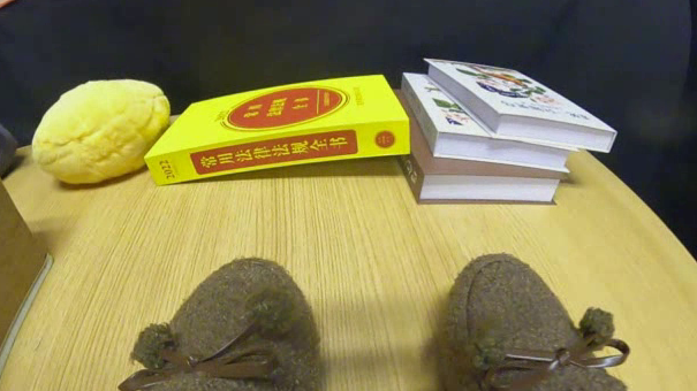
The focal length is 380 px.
<question>Give me the range from the camera to the spot at (69, 375). I need it in cm. Tell me briefly.</question>
<answer>Roughly 16.9 cm from the viewpoint.</answer>
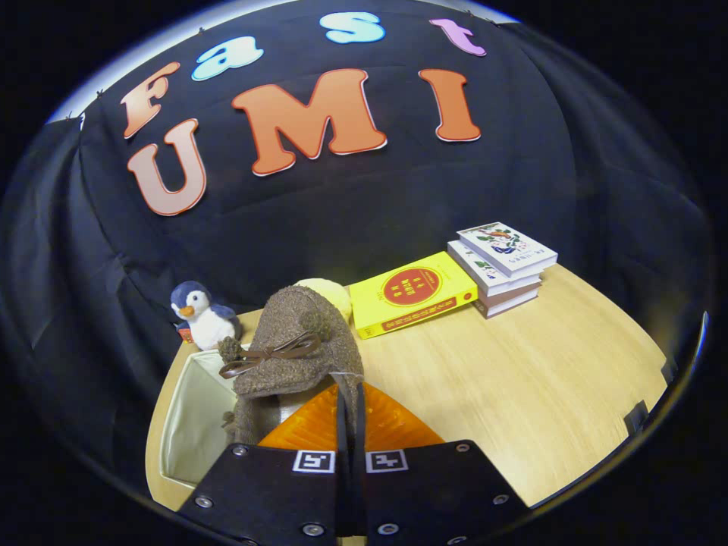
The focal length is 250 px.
<question>Give me the range from the camera to the penguin plush located at (202, 312). I need it in cm. Tell me briefly.</question>
<answer>Roughly 48.3 cm from the viewpoint.</answer>
